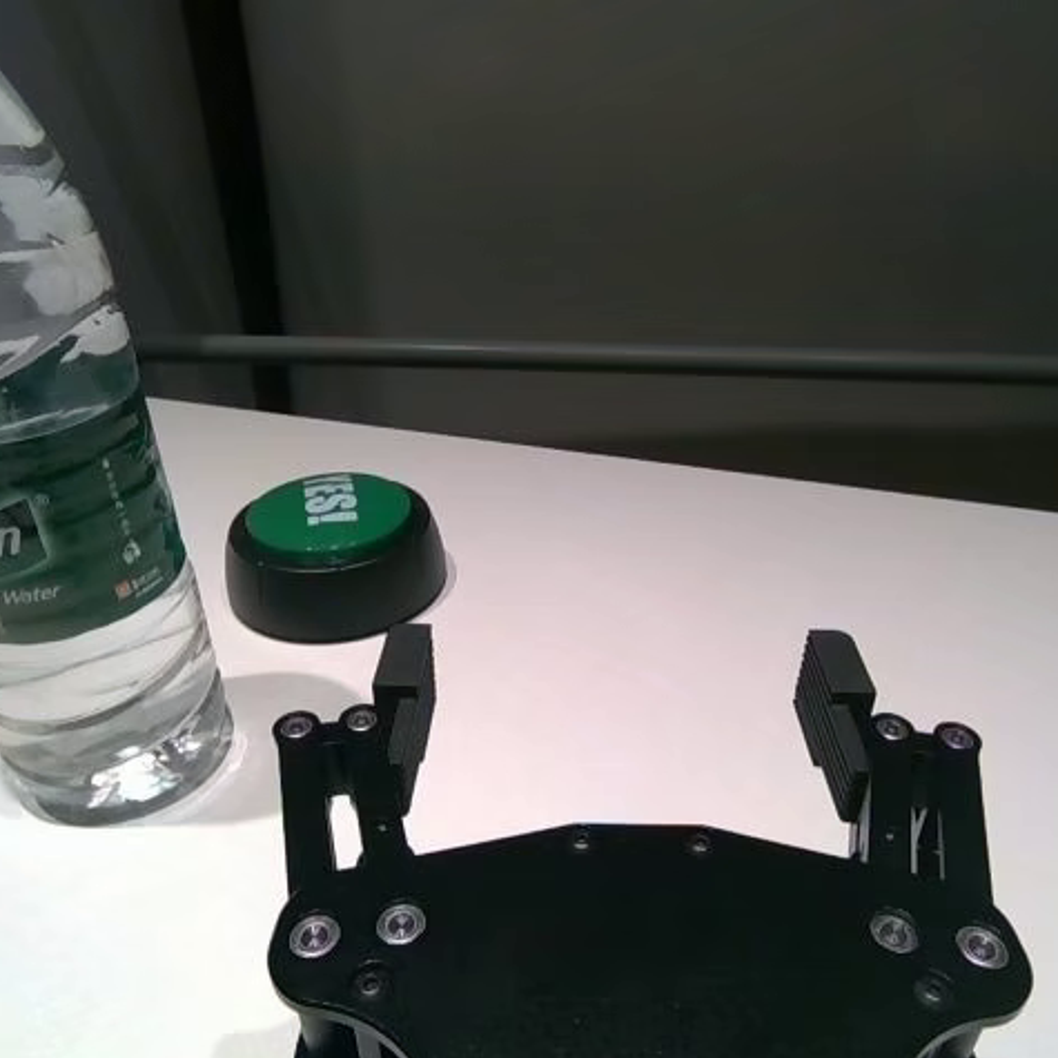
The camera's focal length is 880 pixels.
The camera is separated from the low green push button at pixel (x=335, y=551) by 12.7 in.
